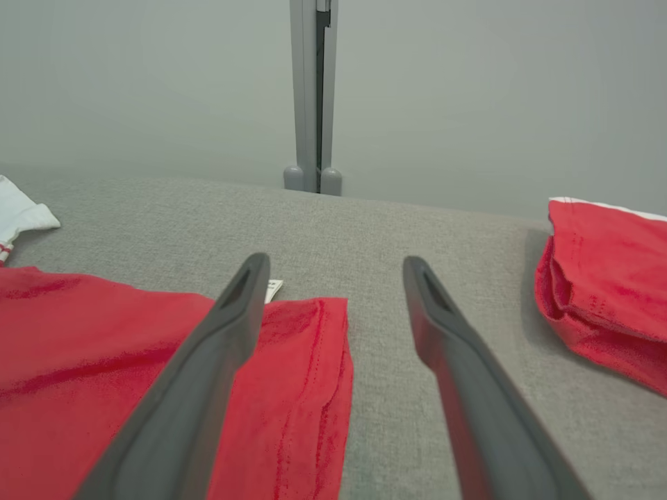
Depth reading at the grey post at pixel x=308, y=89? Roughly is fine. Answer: about 0.55 meters
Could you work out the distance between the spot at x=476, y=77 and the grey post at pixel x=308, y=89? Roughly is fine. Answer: about 0.26 meters
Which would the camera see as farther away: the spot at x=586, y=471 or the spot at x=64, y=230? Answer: the spot at x=64, y=230
